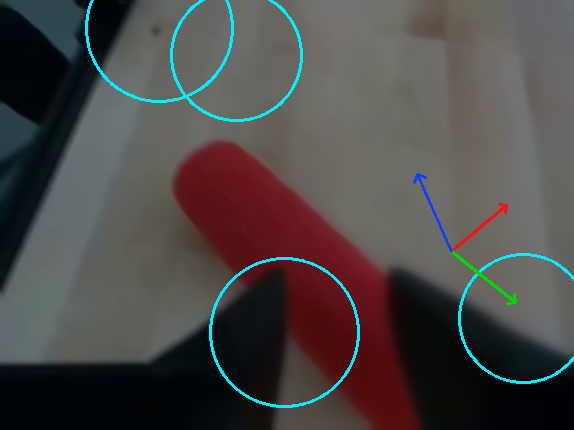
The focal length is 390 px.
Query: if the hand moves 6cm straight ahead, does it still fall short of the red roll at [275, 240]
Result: No.
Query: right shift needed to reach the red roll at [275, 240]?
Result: No.
